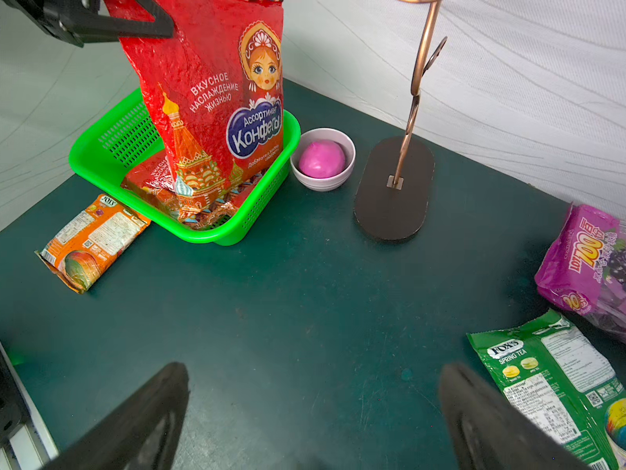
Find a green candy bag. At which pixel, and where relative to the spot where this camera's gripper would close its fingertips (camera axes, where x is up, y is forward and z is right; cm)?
(559,391), offset (-12.2, 22.0, 28.9)

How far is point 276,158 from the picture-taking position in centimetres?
45.7

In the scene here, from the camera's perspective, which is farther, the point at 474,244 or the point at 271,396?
the point at 474,244

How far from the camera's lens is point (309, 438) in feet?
1.093

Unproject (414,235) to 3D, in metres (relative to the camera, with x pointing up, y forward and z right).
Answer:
(-0.001, 0.453, 0.173)

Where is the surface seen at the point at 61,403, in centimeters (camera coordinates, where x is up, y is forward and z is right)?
(-22.0, 36.8, -35.5)

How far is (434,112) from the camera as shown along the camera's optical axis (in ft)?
1.694

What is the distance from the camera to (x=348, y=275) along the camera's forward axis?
42.9cm

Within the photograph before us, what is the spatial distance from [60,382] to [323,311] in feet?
1.302

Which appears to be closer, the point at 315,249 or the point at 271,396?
the point at 271,396

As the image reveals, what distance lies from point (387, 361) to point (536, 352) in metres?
0.182

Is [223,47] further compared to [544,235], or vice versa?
[544,235]

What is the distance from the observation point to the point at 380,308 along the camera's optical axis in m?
0.402

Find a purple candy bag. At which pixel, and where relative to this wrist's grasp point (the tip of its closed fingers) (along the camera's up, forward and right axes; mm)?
[616, 276], offset (0, 245, 385)

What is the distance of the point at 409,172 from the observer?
499 mm

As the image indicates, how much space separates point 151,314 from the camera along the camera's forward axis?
419mm

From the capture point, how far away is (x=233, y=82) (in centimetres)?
32.4

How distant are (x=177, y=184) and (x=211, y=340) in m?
0.220

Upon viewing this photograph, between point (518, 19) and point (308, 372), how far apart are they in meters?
0.532
